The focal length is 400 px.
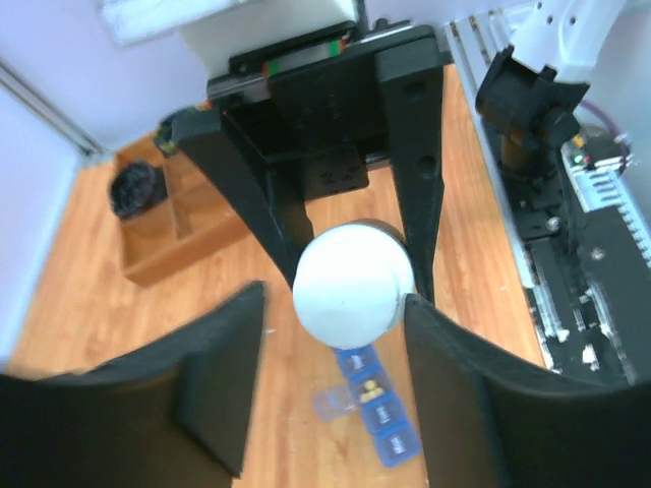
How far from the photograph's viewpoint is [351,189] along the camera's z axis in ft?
0.731

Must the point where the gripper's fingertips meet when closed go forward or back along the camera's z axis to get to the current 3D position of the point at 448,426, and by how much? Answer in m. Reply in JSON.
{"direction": "back", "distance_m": 0.063}

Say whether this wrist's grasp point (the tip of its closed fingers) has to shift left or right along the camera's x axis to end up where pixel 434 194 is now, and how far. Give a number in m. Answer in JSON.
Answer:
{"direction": "right", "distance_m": 0.043}

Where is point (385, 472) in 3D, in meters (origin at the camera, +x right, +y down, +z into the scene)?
(0.050, 0.211, 0.369)

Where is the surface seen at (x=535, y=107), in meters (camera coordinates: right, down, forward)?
(0.179, -0.124, 0.346)

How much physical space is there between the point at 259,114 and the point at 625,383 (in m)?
0.382

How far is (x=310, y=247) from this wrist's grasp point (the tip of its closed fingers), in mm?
20

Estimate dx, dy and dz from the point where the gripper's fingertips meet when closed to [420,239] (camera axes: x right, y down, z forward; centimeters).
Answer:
(3.9, -2.2, 2.3)

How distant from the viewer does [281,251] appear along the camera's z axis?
181 millimetres

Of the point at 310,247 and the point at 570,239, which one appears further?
the point at 570,239

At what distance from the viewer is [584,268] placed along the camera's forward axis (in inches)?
15.66

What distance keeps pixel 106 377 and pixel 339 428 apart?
0.375 m

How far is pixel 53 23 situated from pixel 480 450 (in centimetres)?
81.3

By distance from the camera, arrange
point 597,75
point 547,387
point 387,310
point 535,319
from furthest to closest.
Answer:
1. point 597,75
2. point 535,319
3. point 387,310
4. point 547,387

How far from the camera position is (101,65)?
2.223 ft

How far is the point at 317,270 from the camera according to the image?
14.4 centimetres

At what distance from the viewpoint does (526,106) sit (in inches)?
13.89

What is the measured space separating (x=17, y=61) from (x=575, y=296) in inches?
35.24

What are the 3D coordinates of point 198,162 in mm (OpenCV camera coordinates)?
(-51, -33, 151)

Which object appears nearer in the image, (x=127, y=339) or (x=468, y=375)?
(x=468, y=375)

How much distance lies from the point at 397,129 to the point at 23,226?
759mm

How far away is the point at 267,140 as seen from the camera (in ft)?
0.582

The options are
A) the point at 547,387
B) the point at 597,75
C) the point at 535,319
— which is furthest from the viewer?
the point at 597,75

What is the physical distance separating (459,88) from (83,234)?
64.5 centimetres

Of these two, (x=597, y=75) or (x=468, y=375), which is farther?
(x=597, y=75)

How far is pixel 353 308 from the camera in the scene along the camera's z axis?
0.142 m

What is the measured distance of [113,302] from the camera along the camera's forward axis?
1.875ft
